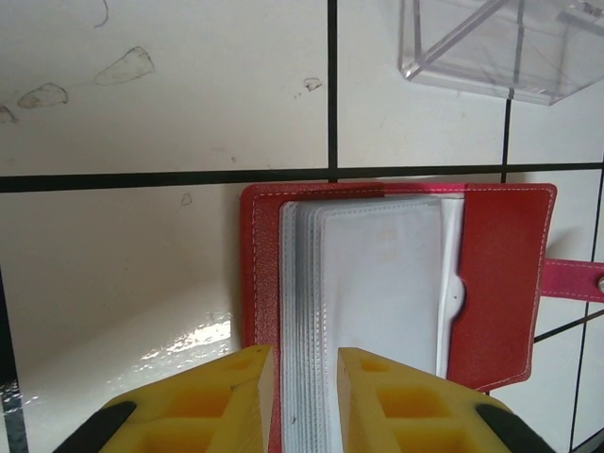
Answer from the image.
### how far away is the point at 256,264 from the point at 160,324
(in millimetres) No need to be exact.
33 millimetres

### how far away is the point at 554,76 from the point at 41,304
(in millimetres) No need to be exact.
236 millimetres

### how far away is the point at 369,292 from the point at 303,403
(in millimetres) No need to be exact.
46 millimetres

### i need the depth for the point at 554,76
(in millimetres) No need to be exact.
186 millimetres

### The point at 303,403 is how far from the camera (millimetres)? No need to be exact.
131 millimetres

### Let me know whether the point at 256,264 is farther from the camera than 50 millimetres. Yes or no?
Yes

### what is distance of the point at 369,292 to the camera
(in millimetres) No need to be exact.
133 millimetres

### How far does the camera sit from the point at 152,331 (millimetres)? No need to be exact.
110 millimetres

